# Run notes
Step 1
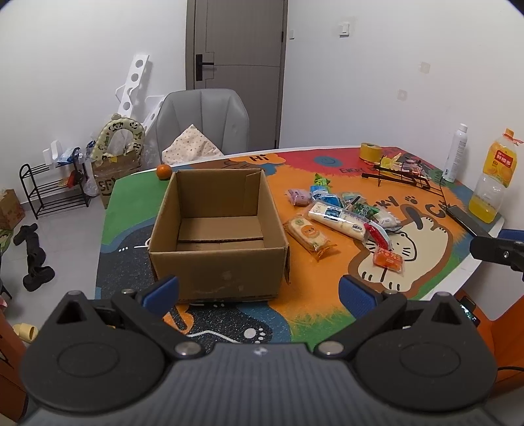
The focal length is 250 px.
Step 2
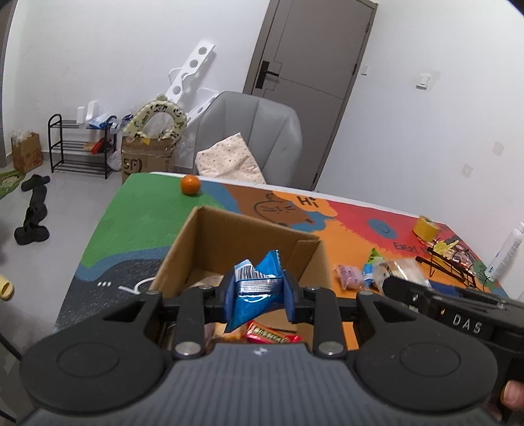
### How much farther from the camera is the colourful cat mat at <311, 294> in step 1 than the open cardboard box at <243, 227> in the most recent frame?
4.5 centimetres

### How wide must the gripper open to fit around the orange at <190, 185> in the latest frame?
About 4.4 centimetres

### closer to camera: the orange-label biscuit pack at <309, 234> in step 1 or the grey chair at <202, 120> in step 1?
The orange-label biscuit pack

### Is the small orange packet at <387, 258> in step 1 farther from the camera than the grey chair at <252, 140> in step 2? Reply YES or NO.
NO

